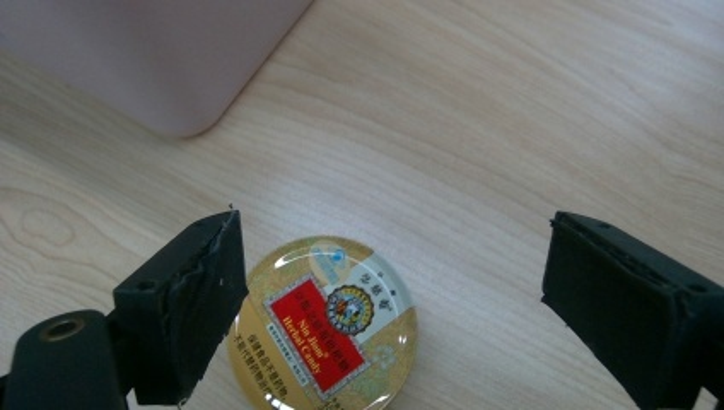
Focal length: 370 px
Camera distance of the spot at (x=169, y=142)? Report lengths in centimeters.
17.8 cm
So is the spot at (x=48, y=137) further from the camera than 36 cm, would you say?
no
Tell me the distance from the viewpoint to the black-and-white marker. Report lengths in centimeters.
I don't see a black-and-white marker.
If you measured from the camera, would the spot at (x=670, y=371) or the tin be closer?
the spot at (x=670, y=371)
